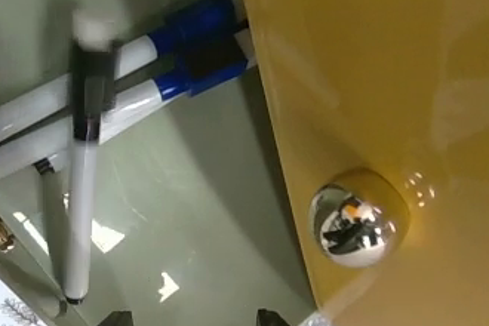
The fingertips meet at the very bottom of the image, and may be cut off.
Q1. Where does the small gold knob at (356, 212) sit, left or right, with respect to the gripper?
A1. Right.

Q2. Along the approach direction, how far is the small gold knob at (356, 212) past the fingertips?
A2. 0.8 cm.

